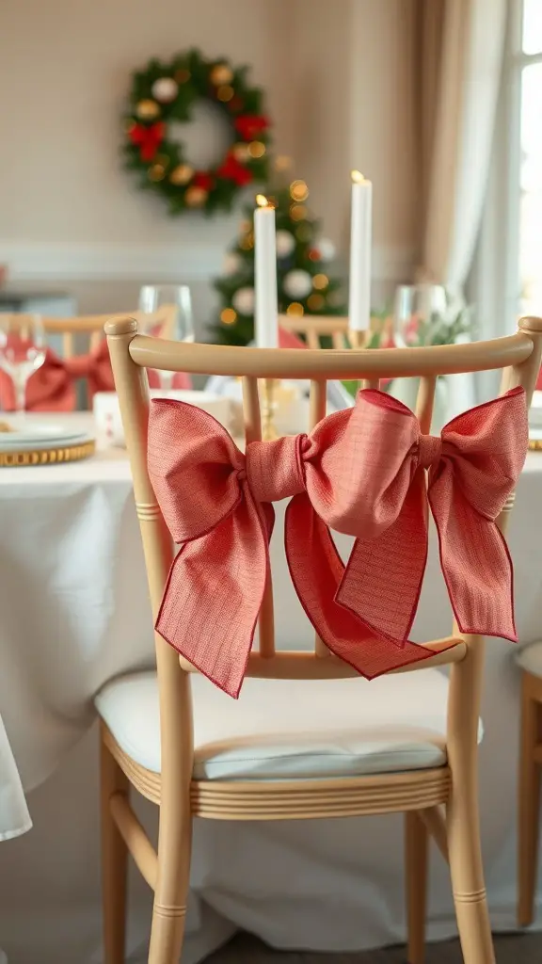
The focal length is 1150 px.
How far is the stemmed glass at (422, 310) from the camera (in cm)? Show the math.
Edge pixels: (403, 285), (403, 347)
Real size ≈ 9.5 cm
Size in the image = 347 - 285 = 62 px
Depth = focal length × real size / size in the image = 1150 × 9.5 / 62 = 176.2 cm
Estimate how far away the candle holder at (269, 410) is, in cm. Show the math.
Edge pixels: (267, 379), (269, 441)
Real size ≈ 8.2 cm
Size in the image = √((269 - 267)² + (441 - 379)²) = 62 px
Depth = focal length × real size / size in the image = 1150 × 8.2 / 62 = 152.1 cm
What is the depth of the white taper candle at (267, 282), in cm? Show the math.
Edge pixels: (265, 197), (266, 349)
Real size ≈ 19.1 cm
Size in the image = √((266 - 265)² + (349 - 197)²) = 152 px
Depth = focal length × real size / size in the image = 1150 × 19.1 / 152 = 144.5 cm
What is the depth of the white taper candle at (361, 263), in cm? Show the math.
Edge pixels: (362, 174), (359, 335)
Real size ≈ 21.9 cm
Size in the image = √((362 - 359)² + (335 - 174)²) = 161 px
Depth = focal length × real size / size in the image = 1150 × 21.9 / 161 = 156.4 cm
